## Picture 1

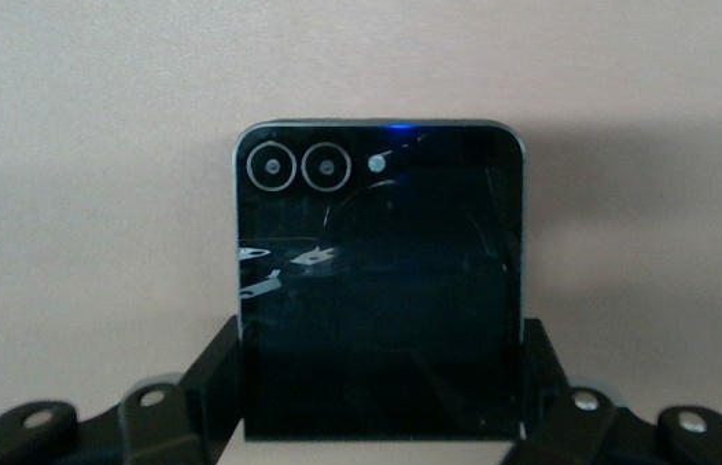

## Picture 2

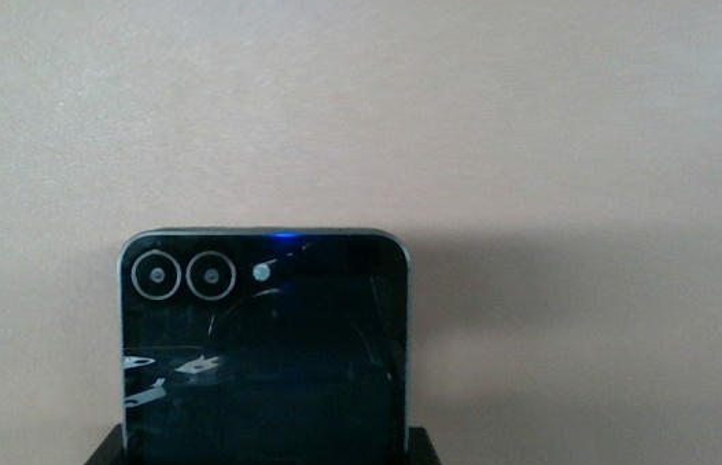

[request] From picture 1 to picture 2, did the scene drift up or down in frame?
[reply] Down.
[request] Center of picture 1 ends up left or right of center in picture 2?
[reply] Left.
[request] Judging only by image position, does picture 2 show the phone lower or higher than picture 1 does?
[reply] Lower.
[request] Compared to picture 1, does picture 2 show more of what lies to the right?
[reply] Yes.
